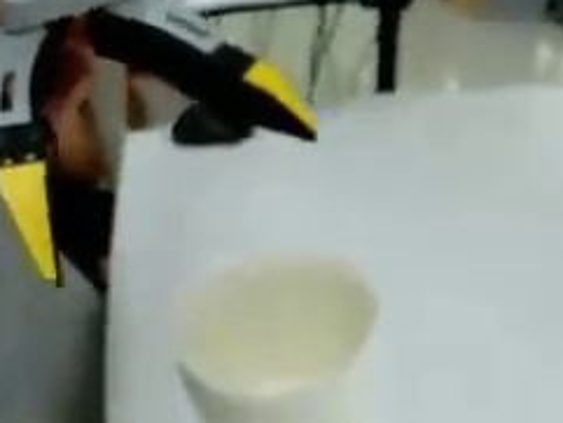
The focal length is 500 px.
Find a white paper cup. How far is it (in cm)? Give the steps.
Location: (274, 342)
Opposite edges: (181, 364), (362, 385)
Size in the image = √((362 − 181)² + (385 − 364)²) = 182 px
True size ≈ 6.3 cm
Depth = focal length × true size / size in the image = 500 × 6.3 / 182 = 17.3 cm
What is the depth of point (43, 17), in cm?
18.4
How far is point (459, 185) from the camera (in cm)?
46.8
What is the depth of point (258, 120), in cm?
24.7
